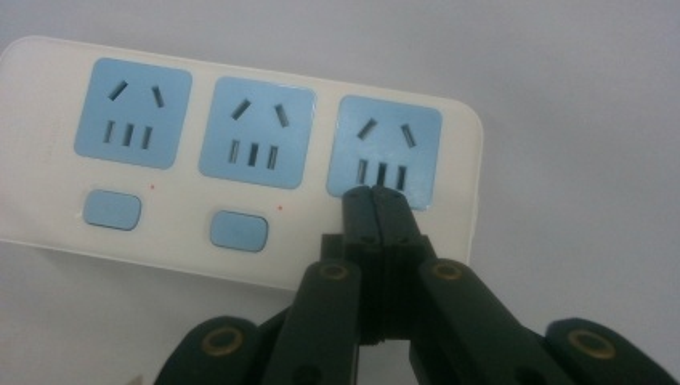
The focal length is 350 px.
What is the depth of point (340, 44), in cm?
14.8
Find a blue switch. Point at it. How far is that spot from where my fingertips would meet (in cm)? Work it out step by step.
Where the fingertips would meet: pixel (367, 212), depth: about 11.2 cm
Blue switch: pixel (111, 212), depth: about 11.1 cm
Forward = object depth - fingertip depth = 11.1 - 11.2 = -0.1 cm
Right of the fingertips: about -8.2 cm
Down from the fingertips: about 0.0 cm
Distance = sqrt(forward^2 + right^2 + down^2) = sqrt((-0.1)^2 + (-8.2)^2 + 0.0^2) = 8.2 cm
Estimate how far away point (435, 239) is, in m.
0.111
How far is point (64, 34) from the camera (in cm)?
14.9
